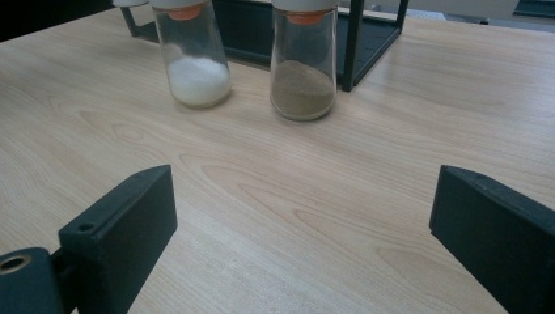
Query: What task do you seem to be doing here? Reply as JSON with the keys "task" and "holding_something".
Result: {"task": "possibly reaching for or handling jars near a rack", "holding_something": false}
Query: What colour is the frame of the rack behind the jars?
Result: The frame of the rack is black.
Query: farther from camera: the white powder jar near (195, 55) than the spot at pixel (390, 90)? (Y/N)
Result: N
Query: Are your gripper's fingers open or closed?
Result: Spread open
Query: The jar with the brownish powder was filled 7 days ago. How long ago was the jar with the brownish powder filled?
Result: It was filled 7 days ago.
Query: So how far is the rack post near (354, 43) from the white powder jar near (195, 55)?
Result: Roughly 0.146m.
